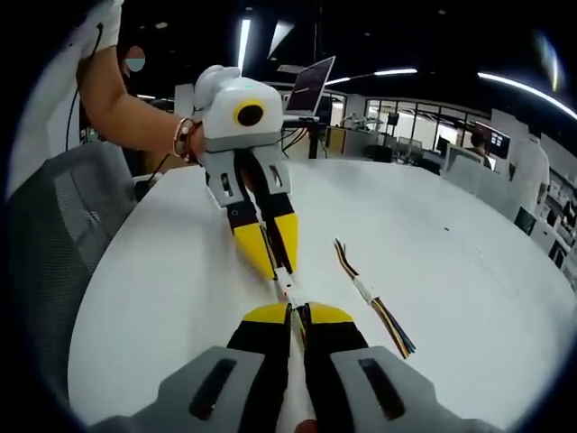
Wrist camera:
1. How far from the camera would you say pixel x=214, y=178 is, in m? Round it.
approximately 0.16 m
2. depth check: pixel x=255, y=62 vs pixel x=340, y=212, which is farther
pixel x=255, y=62
3. Quick one: depth of pixel x=182, y=148, in m? Round it.
approximately 0.20 m
4. What distance is pixel x=392, y=286 from the camera at, in m? Round it.
approximately 0.18 m
